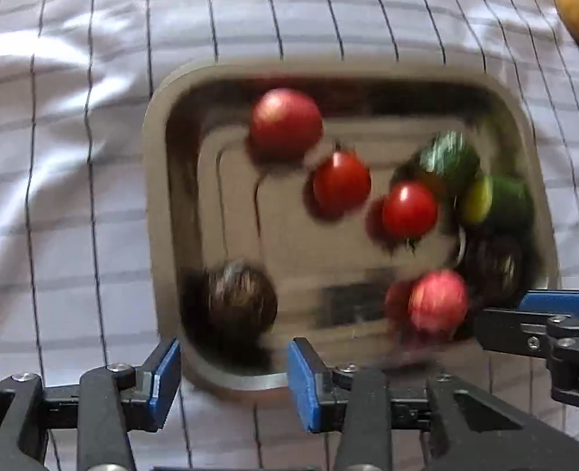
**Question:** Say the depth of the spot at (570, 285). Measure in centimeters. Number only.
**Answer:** 29.7

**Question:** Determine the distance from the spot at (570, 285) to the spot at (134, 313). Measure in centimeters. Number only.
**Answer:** 32.5

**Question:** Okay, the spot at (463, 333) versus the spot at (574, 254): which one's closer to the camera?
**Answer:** spot at (463, 333)

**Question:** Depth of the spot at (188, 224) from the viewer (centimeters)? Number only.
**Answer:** 23.4

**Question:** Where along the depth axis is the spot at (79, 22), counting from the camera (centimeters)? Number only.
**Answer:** 24.6

